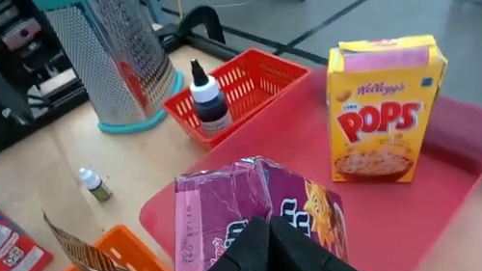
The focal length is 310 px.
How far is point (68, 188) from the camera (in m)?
0.410
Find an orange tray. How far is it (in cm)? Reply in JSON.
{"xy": [127, 251], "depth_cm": 27.4}
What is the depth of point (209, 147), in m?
0.328
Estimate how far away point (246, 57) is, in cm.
41.6
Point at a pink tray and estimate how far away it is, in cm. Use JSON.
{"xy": [399, 213], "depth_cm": 27.8}
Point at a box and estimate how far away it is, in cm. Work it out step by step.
Location: (384, 71)
Endpoints: (329, 108), (431, 108)
Apparent size = 431 − 329 = 102 px
Actual size ≈ 7.6 cm
Depth = focal length × actual size ÷ apparent size = 310 × 7.6 ÷ 102 = 23.1 cm
